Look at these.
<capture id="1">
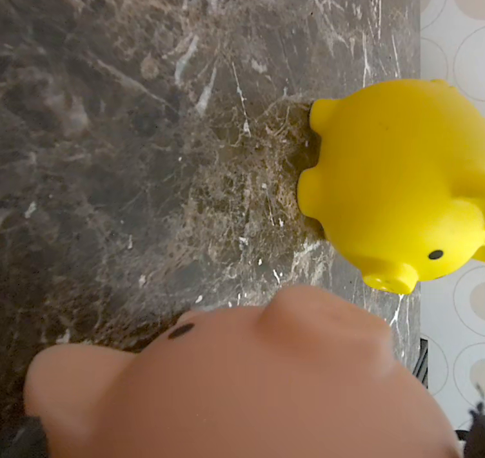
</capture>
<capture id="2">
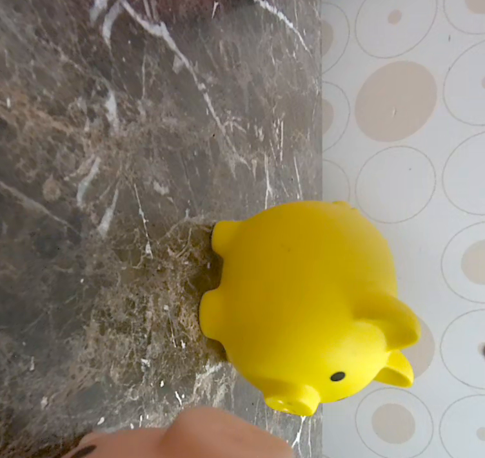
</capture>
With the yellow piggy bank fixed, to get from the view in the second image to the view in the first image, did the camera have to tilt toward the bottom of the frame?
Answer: Yes
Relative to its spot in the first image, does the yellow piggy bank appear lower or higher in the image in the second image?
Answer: Lower
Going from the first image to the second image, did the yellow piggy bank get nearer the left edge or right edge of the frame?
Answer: Left edge
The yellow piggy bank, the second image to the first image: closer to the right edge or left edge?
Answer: Right edge
